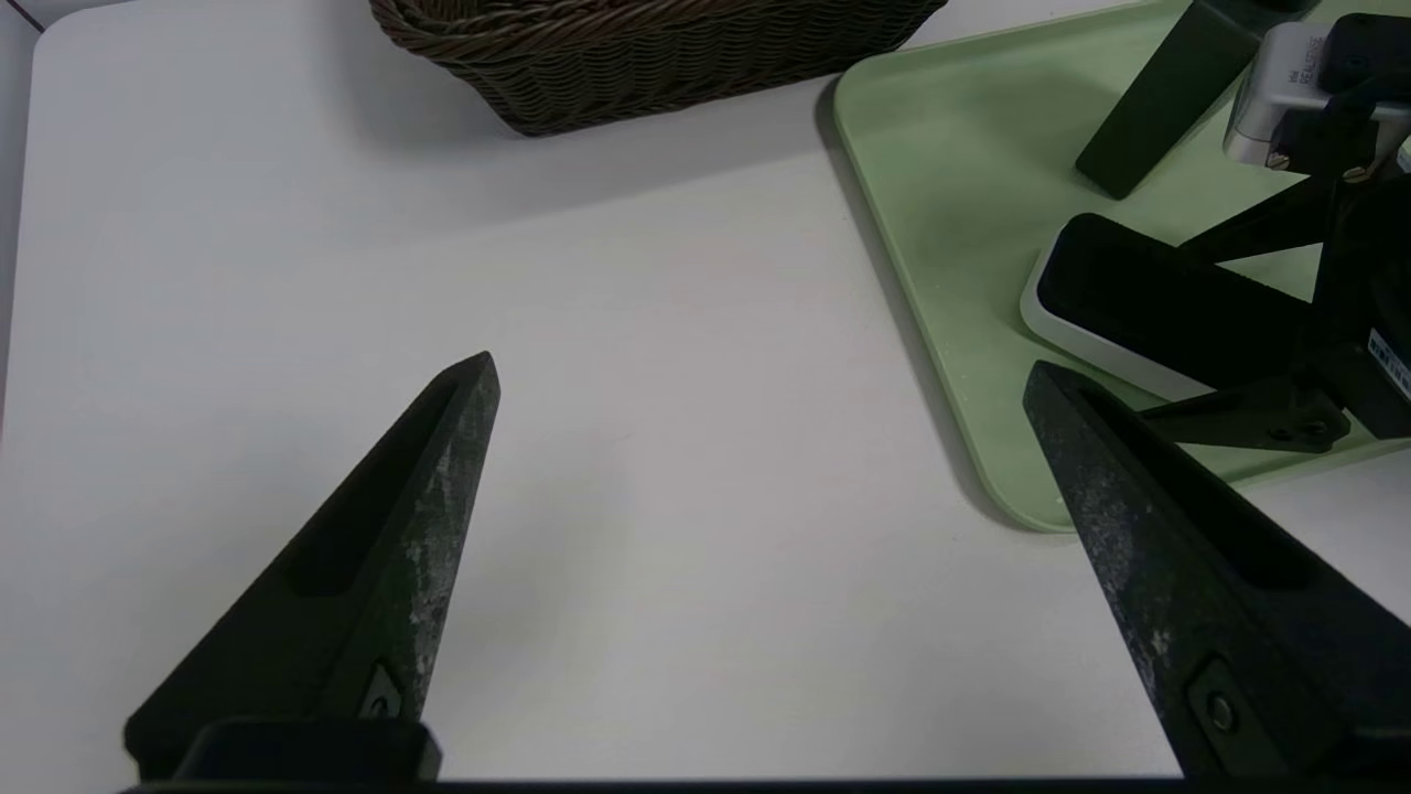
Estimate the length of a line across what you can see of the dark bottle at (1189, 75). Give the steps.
Physical span ≈ 3.4 cm
Edge pixels: (1159, 45), (1216, 102)
Apparent span = √((1216 - 1159)² + (102 - 45)²) = 81 px
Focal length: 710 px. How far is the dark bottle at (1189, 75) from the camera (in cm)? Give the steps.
Depth = focal length × physical span / apparent span = 710 × 3.4 / 81 = 29.8 cm
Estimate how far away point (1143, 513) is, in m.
0.090
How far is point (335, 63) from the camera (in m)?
0.407
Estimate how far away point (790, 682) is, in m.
0.288
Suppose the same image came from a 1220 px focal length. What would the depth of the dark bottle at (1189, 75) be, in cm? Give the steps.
Depth = focal length × physical span / apparent span = 1220 × 3.4 / 81 = 51.2 cm
